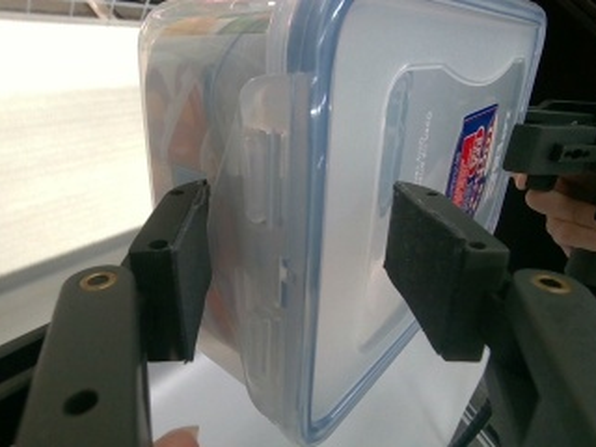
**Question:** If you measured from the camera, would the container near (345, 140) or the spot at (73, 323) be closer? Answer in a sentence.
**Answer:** The spot at (73, 323) is closer to the camera.

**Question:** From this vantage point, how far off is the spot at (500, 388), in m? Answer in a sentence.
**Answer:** I'd estimate 0.072 m.

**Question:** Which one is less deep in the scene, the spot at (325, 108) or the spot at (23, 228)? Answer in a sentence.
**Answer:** The closer one is the spot at (325, 108).

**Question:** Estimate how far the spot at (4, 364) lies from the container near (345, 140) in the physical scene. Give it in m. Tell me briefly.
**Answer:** About 0.082 m.

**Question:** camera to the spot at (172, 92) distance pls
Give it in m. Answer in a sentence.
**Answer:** That's 0.115 m.

